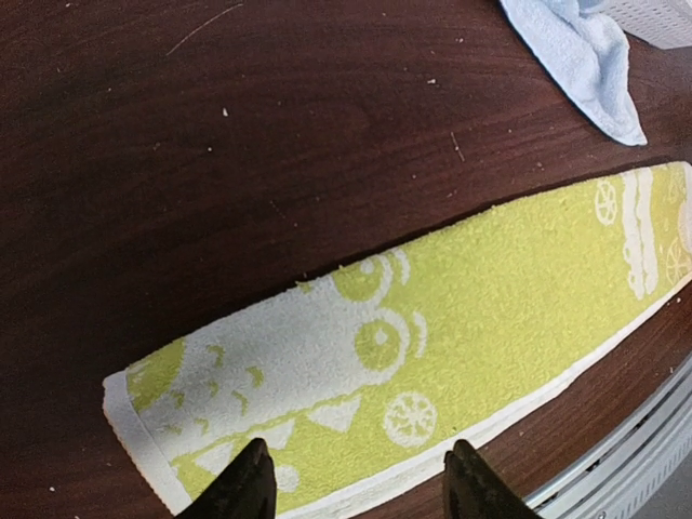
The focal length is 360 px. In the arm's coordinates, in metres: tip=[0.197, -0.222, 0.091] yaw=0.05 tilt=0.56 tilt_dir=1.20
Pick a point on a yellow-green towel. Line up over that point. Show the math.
Yellow-green towel: pixel (430, 343)
Going straight down, the gripper lands at: (319, 394)
Error right in the picture: about 0.057 m
Error up in the picture: about 0.022 m
Picture right, in the arm's axes = (cos(yaw), sin(yaw)) = (cos(0.05), sin(0.05)) = (0.999, 0.050)
Picture up, in the arm's axes = (-sin(yaw), cos(yaw)) = (-0.050, 0.999)
Move = error right * picture right + error up * picture up = 0.057 * (0.999, 0.050) + 0.022 * (-0.050, 0.999) = (0.056, 0.025) m
Goal = tip + move = (0.197, -0.222) + (0.056, 0.025) = (0.253, -0.197) m
Length of the move = sqrt(0.056^2 + 0.025^2) = 0.061 m
Lined up to begin with (within 0.02 m)? 0.061 >= 0.02, so no
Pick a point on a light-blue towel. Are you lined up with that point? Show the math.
Light-blue towel: pixel (575, 40)
Going straight down, the gripper lands at: (319, 394)
Error right in the picture: about 0.193 m
Error up in the picture: about 0.245 m
Picture right, in the arm's axes = (cos(yaw), sin(yaw)) = (cos(0.05), sin(0.05)) = (0.999, 0.050)
Picture up, in the arm's axes = (-sin(yaw), cos(yaw)) = (-0.050, 0.999)
Move = error right * picture right + error up * picture up = 0.193 * (0.999, 0.050) + 0.245 * (-0.050, 0.999) = (0.181, 0.254) m
Goal = tip + move = (0.197, -0.222) + (0.181, 0.254) = (0.378, 0.032) m
Length of the move = sqrt(0.181^2 + 0.254^2) = 0.312 m
Lined up (within 0.02 m)? 0.312 >= 0.02, so no
